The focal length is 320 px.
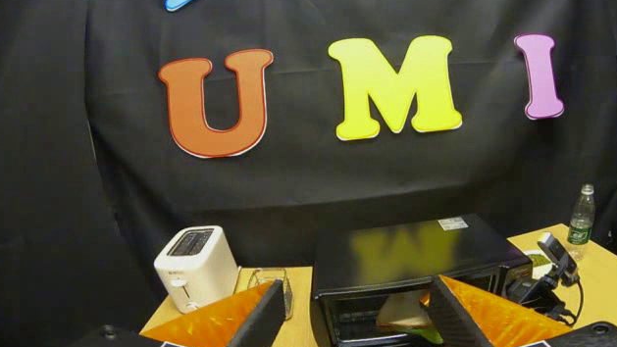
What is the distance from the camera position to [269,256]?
0.82 m

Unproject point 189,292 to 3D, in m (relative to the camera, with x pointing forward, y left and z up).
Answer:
(0.538, 0.238, -0.262)

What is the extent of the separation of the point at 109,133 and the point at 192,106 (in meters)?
0.28

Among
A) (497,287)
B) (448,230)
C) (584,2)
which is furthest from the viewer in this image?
(584,2)

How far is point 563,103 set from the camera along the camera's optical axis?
0.69 metres

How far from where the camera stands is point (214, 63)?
739 mm

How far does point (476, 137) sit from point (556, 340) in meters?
0.78

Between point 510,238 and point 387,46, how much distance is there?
68.6 centimetres

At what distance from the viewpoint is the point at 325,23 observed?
713 mm

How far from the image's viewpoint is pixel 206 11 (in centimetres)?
71.1

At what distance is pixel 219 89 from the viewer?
74.5 cm

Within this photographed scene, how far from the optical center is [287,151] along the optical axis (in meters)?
0.76

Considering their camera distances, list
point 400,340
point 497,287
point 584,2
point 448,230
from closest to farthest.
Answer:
point 497,287 < point 400,340 < point 448,230 < point 584,2

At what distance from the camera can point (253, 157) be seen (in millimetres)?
759

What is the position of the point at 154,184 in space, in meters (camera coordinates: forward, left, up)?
(0.781, 0.423, -0.042)

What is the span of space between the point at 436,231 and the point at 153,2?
0.98 m

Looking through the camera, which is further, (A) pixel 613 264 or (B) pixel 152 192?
(B) pixel 152 192

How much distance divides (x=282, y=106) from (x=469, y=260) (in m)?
0.56

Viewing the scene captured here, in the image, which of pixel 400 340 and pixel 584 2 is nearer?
pixel 400 340

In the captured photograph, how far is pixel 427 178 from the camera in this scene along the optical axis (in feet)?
2.47

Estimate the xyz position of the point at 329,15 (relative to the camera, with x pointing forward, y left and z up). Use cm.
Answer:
(70.8, -3.9, 46.0)

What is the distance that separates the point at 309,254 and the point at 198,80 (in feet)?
1.92

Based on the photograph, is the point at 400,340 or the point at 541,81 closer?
the point at 400,340
